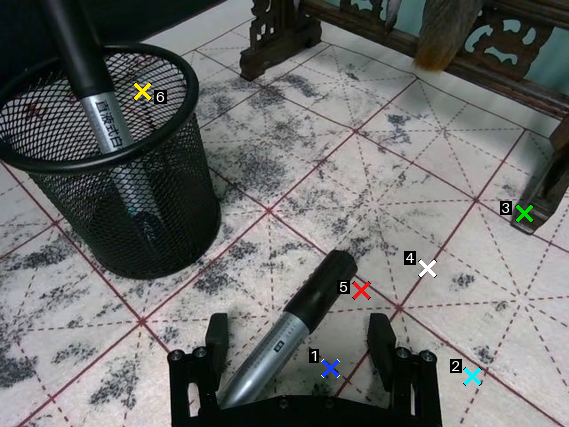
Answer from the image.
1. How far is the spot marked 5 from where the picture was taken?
20.3cm
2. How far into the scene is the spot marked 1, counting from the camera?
17.8cm
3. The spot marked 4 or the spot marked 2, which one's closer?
the spot marked 2
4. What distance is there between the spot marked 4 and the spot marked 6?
19.7cm
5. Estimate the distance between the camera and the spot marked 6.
19.9cm
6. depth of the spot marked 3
21.9cm
